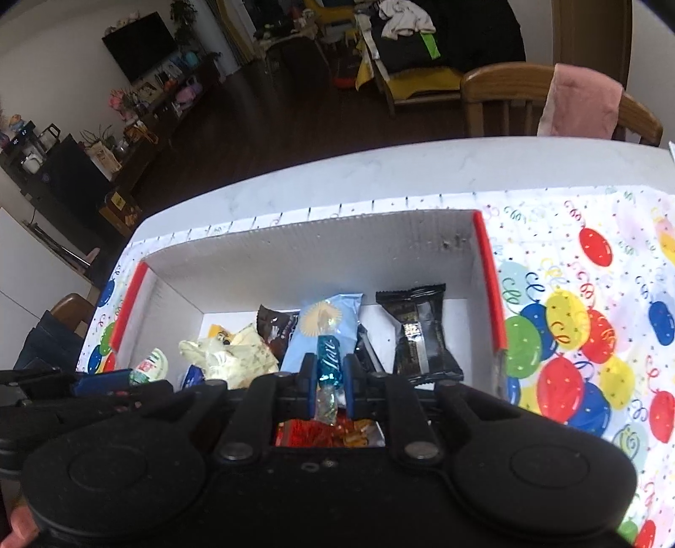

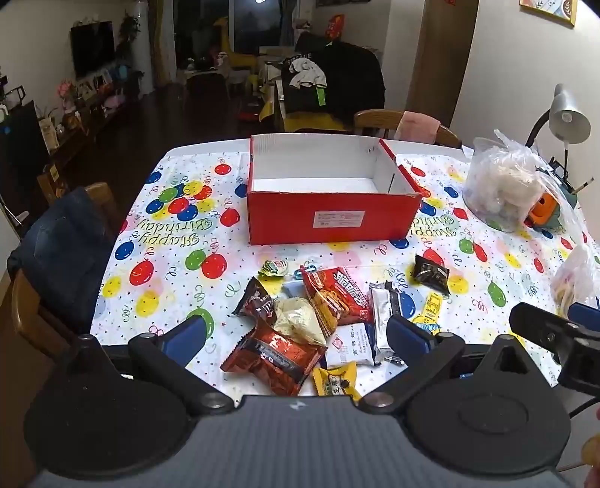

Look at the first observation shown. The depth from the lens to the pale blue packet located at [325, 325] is 23.7cm.
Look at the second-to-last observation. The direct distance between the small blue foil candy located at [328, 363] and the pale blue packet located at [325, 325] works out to 10.2cm.
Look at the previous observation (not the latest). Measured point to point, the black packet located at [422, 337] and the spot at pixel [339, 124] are 188.8cm apart.
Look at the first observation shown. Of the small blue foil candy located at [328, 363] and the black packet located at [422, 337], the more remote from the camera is the black packet.
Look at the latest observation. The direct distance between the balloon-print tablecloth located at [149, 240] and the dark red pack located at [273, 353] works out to 32.4cm.
